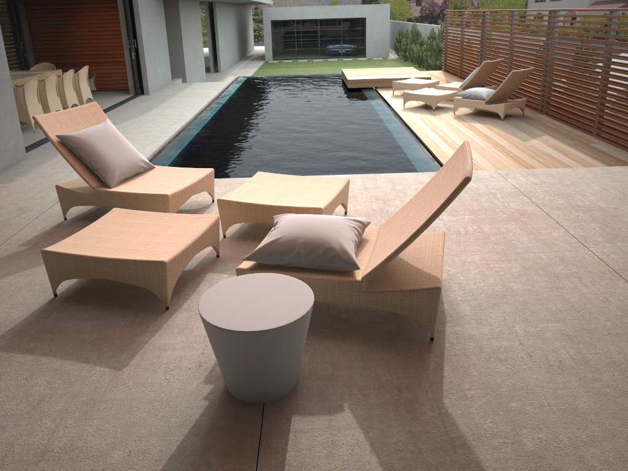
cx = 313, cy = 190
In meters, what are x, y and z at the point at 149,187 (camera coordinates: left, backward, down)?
(1.25, -4.12, -0.02)

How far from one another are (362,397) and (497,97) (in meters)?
7.95

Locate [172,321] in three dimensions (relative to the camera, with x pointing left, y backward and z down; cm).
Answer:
(74, -282, 69)

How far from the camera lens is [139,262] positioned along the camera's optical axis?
287 centimetres

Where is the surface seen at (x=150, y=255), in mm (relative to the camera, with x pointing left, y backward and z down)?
(885, -2933, 354)

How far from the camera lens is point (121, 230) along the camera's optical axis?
10.9 feet

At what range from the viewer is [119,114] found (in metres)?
10.6

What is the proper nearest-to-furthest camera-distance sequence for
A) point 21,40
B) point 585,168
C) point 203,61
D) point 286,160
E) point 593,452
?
point 593,452, point 585,168, point 286,160, point 21,40, point 203,61

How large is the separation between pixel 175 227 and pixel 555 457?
92.1 inches

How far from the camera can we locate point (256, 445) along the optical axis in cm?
200

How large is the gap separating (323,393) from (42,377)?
126 centimetres

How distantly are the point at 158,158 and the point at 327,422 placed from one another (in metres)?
5.78

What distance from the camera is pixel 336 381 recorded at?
7.64 feet

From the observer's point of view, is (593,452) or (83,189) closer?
(593,452)

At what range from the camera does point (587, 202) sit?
433 cm

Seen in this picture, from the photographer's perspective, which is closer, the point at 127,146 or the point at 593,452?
the point at 593,452

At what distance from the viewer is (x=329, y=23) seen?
29.3 metres

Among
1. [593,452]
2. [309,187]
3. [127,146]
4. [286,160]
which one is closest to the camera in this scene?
[593,452]

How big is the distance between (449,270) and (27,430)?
231 centimetres

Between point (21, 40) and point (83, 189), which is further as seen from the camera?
point (21, 40)

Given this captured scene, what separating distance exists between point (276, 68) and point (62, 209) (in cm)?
2194

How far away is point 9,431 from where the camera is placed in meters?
2.10

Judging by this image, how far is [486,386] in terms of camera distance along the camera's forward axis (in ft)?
7.46
